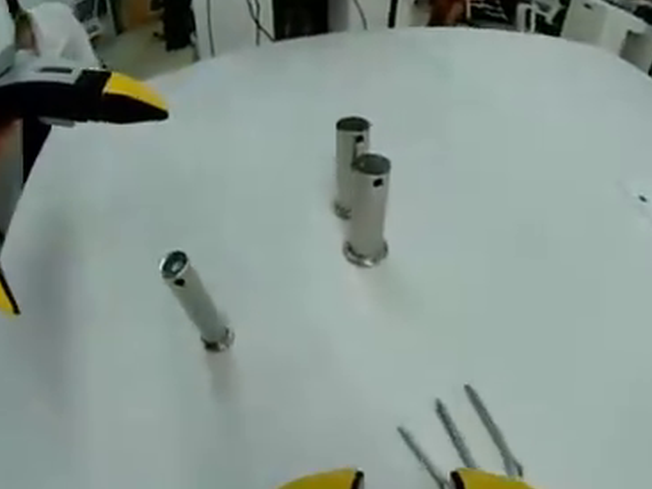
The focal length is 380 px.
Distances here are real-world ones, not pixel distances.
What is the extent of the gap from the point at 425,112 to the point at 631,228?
215mm

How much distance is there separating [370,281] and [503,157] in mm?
178

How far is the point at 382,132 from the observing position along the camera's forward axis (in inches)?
12.41

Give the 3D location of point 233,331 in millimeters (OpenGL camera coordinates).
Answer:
(-50, -45, -193)

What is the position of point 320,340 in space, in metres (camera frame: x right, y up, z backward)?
(-0.003, -0.048, -0.186)

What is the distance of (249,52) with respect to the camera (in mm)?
494

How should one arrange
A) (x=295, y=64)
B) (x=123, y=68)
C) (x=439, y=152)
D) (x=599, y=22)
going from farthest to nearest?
(x=123, y=68) > (x=599, y=22) > (x=295, y=64) > (x=439, y=152)

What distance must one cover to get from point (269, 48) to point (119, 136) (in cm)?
25.3

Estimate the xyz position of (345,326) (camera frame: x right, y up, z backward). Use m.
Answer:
(0.010, -0.042, -0.190)

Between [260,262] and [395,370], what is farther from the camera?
[260,262]

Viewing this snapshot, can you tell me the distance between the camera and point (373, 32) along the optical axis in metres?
0.54

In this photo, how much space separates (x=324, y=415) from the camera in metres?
0.16

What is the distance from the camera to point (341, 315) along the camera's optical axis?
0.20m

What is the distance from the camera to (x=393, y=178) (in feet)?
0.89

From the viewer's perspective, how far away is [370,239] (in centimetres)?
20.6

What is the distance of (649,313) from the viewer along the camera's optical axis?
178 millimetres

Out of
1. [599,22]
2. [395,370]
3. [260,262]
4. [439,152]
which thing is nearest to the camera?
[395,370]

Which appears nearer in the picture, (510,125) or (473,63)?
(510,125)

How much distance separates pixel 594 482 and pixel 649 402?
0.213 feet

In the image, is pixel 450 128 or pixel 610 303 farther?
pixel 450 128

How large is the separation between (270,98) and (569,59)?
1.818ft

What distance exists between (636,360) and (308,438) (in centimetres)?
19.3

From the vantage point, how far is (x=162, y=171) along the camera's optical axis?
301 millimetres
